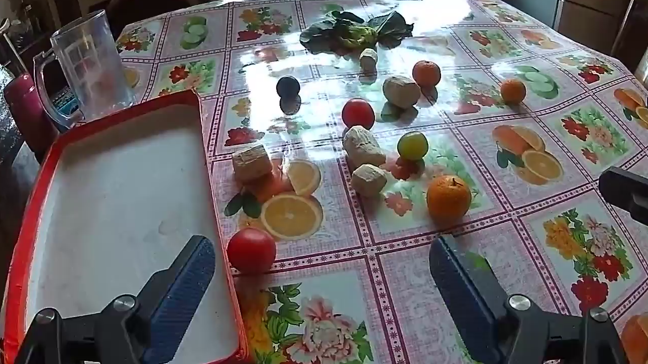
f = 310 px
### For someone opposite the camera, to bring the large orange located at (447, 193) closer to the red tomato located at (251, 250), should I say move it to your right or left?
right

### Suppose you tipped the photo onto its side so its top edge faced right. Which of the large orange located at (447, 193) or the red tomato located at (251, 250) would sit nearer the left edge?
the red tomato

### Suppose the large orange located at (447, 193) leans over sideways onto the red tomato located at (251, 250). Which side of the large orange located at (447, 193) should be propped, left or right, camera's view?
left

